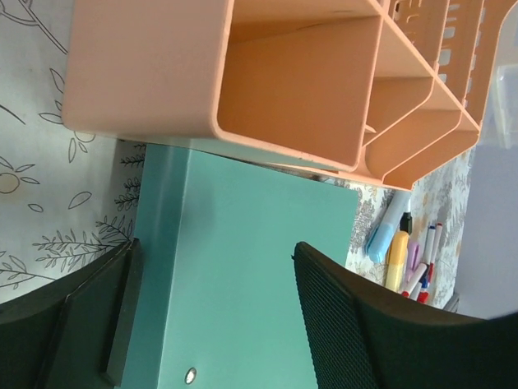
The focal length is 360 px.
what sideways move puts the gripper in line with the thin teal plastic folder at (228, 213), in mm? 5 to the right
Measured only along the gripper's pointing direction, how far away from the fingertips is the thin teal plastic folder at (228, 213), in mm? 22
